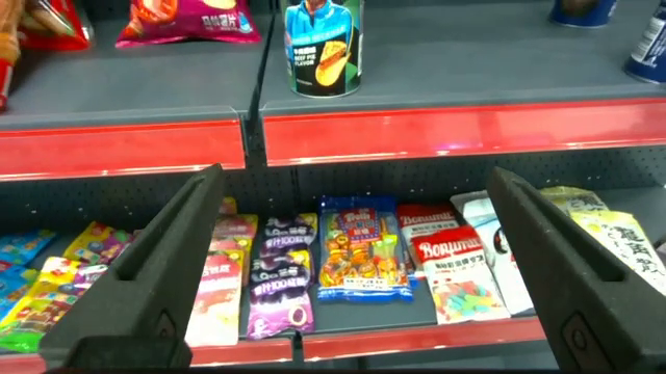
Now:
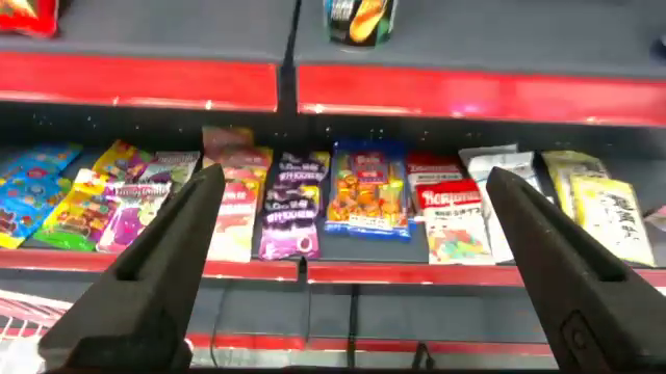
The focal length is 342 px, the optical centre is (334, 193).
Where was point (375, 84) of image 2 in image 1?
[348, 129]
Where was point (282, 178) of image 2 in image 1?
[269, 245]
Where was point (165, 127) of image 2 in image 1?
[144, 204]
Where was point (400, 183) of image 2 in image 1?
[394, 237]
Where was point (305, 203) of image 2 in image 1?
[295, 269]
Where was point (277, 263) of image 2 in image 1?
[268, 342]
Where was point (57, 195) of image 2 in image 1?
[21, 289]
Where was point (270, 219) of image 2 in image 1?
[257, 292]
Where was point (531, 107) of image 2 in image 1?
[519, 137]
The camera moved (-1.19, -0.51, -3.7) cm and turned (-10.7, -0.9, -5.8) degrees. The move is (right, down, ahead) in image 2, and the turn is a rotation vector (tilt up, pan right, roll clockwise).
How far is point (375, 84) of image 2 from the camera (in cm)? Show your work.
Match in image 1: (348, 129)
Lens distortion: small
With the camera's turn undone = (348, 129) rotated by (10.7, 0.9, 5.8) degrees = (364, 62)
Parallax in y = 62 - 84 = -22 px
Pixels from centre = 62 - 193 = -131 px
Depth = (focal length * move down - pixels from centre * move ahead) / parallax = (342 * (-0.51) - (-131) * (-3.7)) / (-22) = (-174.42 - 484.7) / (-22) = -659.12 / (-22) = 30.0 cm
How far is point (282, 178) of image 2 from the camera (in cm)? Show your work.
Match in image 1: (269, 245)
Lens distortion: small
With the camera's turn undone = (269, 245) rotated by (10.7, 0.9, 5.8) degrees = (273, 174)
Parallax in x = 273 - 282 = -9 px, too small to triangulate
Estimated depth: about 69.9 cm
